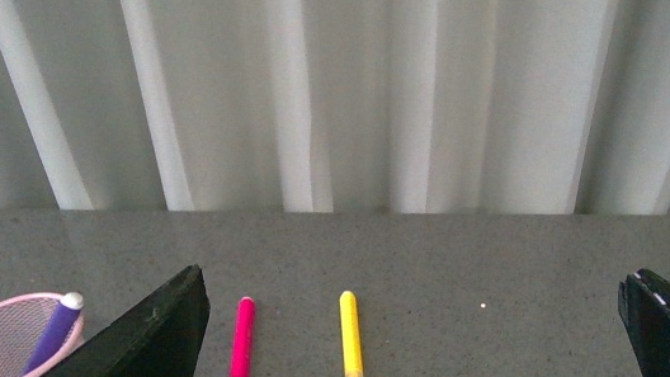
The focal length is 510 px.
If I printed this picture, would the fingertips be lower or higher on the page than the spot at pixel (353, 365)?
higher
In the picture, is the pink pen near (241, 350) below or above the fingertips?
below
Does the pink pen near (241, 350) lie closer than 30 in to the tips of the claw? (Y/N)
Y
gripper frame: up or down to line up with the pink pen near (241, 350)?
down
